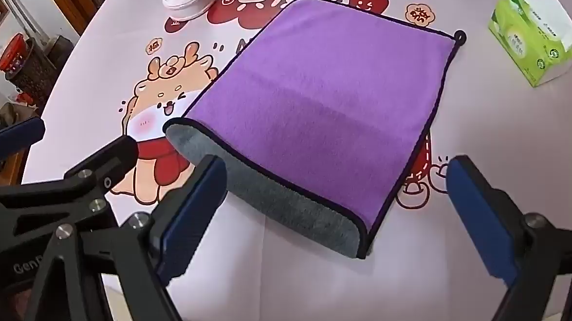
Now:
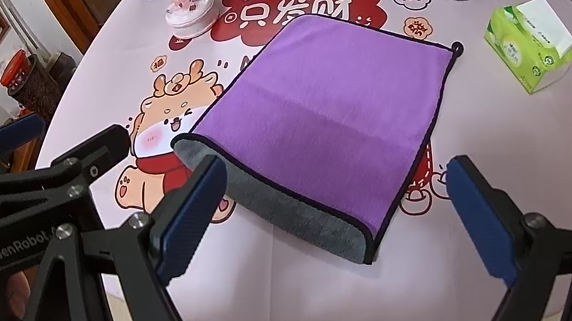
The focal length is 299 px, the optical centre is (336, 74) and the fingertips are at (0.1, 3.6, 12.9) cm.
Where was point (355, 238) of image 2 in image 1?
[348, 231]
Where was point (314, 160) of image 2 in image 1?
[308, 150]
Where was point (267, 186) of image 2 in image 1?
[261, 174]
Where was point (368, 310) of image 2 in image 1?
[361, 306]
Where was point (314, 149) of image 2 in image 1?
[309, 138]
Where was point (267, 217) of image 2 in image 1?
[259, 208]
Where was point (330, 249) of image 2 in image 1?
[323, 242]
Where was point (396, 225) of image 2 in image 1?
[391, 219]
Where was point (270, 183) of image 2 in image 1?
[264, 172]
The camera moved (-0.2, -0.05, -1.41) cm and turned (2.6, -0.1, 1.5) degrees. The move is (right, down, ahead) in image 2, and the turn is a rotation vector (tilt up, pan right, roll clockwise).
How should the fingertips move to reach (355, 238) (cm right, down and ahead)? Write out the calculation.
Match in image 1: (348, 231)
Lens distortion: too large to triangulate
Depth: about 28.1 cm
Right of the camera: about 2.0 cm
Down from the camera: about 17.3 cm
Offset = (right, down, depth) - fingertips = (2.0, 17.3, 28.1) - (0.1, 3.6, 12.9) = (1.9, 13.7, 15.2) cm
Is that point where the fingertips would close? no
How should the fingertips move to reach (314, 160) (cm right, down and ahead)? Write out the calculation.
Match in image 1: (308, 150)
Lens distortion: small
Corrected for the turn = (308, 150) rotated by (-2.6, 0.1, -1.5) degrees = (310, 165)
Shift in y = 165 - 160 = 5 px, too small to triangulate
Depth: about 35.4 cm
Right of the camera: about -2.7 cm
Down from the camera: about 10.6 cm
Offset = (right, down, depth) - fingertips = (-2.7, 10.6, 35.4) - (0.1, 3.6, 12.9) = (-2.8, 7.0, 22.5) cm
Is that point where the fingertips would close? no
